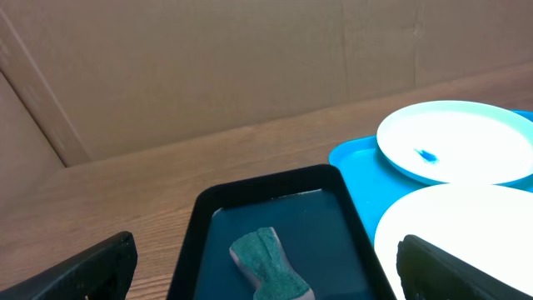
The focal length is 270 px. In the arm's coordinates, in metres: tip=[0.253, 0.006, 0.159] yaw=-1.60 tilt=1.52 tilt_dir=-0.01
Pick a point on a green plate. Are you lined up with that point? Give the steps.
Green plate: at (450, 225)
Going straight down, the gripper lands: below the image
Error right in the image: about 0.152 m
Error up in the image: about 0.133 m
Image right, in the arm's axes = (cos(yaw), sin(yaw)) = (cos(-1.60), sin(-1.60)) = (-0.029, -1.000)
Image up, in the arm's axes = (-sin(yaw), cos(yaw)) = (1.000, -0.029)
Move = error right * image right + error up * image up = 0.152 * (-0.029, -1.000) + 0.133 * (1.000, -0.029) = (0.129, -0.156) m
Target = tip + move = (0.253, 0.006) + (0.129, -0.156) = (0.382, -0.150) m
Distance to move = sqrt(0.129^2 + (-0.156)^2) = 0.202 m
Lined up (within 0.02 m)? 0.202 >= 0.02, so no
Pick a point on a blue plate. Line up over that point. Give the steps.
Blue plate: at (454, 142)
Going straight down, the gripper lands: below the image
Error right in the image: about 0.231 m
Error up in the image: about 0.268 m
Image right, in the arm's axes = (cos(yaw), sin(yaw)) = (cos(-1.60), sin(-1.60)) = (-0.029, -1.000)
Image up, in the arm's axes = (-sin(yaw), cos(yaw)) = (1.000, -0.029)
Move = error right * image right + error up * image up = 0.231 * (-0.029, -1.000) + 0.268 * (1.000, -0.029) = (0.261, -0.239) m
Target = tip + move = (0.253, 0.006) + (0.261, -0.239) = (0.514, -0.233) m
Distance to move = sqrt(0.261^2 + (-0.239)^2) = 0.354 m
Already lined up (within 0.02 m)? 0.354 >= 0.02, so no
